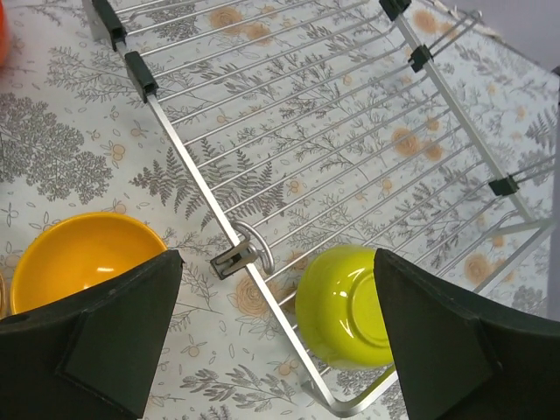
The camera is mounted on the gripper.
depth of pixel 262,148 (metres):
0.38
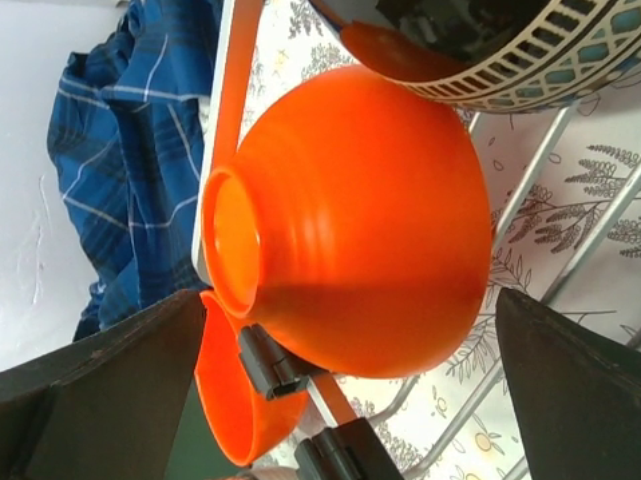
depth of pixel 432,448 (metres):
0.24
